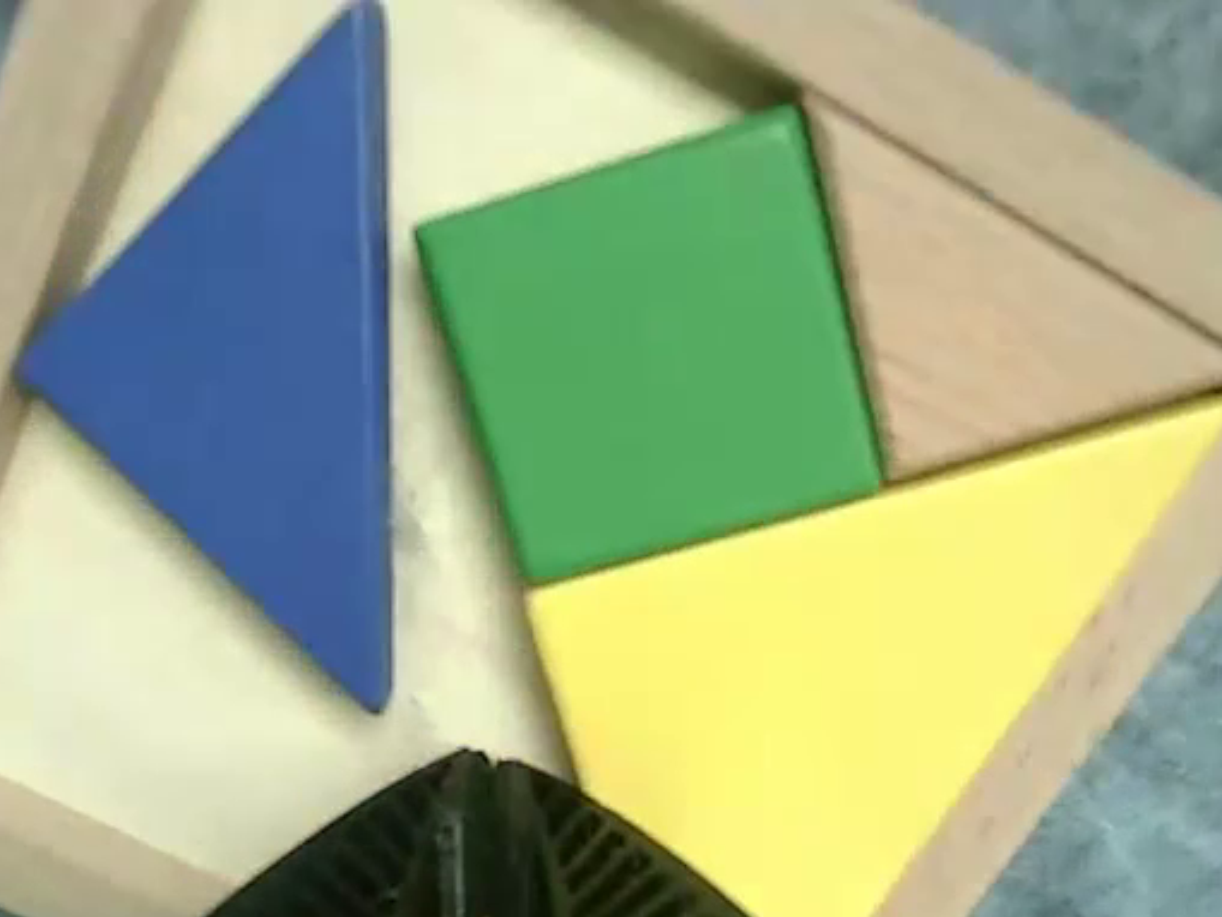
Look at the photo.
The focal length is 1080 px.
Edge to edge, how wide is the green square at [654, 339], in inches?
1.4 in.

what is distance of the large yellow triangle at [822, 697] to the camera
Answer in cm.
10.7 cm.

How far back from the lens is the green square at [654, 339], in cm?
9.9 cm.

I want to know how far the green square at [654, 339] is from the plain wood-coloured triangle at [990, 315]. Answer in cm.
3.1 cm.

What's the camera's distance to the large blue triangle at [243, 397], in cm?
10.3 cm.

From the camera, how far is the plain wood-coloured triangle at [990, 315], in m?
0.099 m.

